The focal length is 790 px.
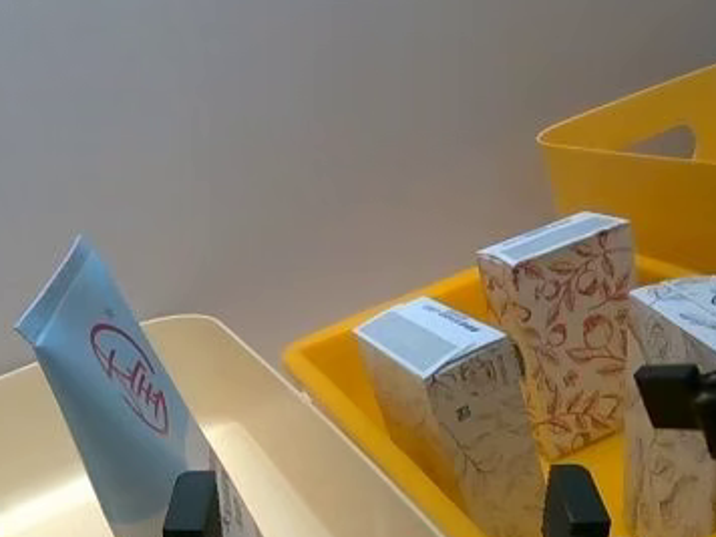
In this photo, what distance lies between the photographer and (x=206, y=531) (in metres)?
0.161

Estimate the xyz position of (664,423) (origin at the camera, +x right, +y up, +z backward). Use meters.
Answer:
(0.090, -0.045, -0.229)

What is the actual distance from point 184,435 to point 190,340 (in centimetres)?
21.7

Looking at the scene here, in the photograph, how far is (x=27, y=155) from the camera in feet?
1.404

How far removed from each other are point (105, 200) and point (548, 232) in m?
0.243

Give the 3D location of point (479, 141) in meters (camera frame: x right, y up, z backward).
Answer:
(0.078, 0.081, -0.521)

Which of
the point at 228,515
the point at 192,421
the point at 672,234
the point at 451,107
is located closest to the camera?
the point at 228,515

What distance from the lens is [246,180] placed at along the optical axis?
472 millimetres

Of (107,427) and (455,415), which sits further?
(455,415)

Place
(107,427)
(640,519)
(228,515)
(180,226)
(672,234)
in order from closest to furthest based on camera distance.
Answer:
(107,427) < (228,515) < (640,519) < (672,234) < (180,226)

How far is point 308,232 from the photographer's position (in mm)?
493

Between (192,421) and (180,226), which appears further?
(180,226)

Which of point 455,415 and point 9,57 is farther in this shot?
point 9,57

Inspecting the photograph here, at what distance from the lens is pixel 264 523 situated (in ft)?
1.223

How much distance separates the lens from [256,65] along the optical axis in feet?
1.512

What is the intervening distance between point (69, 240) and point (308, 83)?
16.4cm

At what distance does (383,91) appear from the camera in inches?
19.30

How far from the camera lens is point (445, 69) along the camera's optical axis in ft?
1.645

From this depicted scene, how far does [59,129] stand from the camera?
1.414 feet

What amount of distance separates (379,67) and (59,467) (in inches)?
11.96

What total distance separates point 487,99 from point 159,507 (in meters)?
0.374

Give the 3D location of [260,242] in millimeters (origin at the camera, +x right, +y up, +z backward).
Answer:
(-59, 15, -484)

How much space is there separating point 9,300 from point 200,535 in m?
0.328
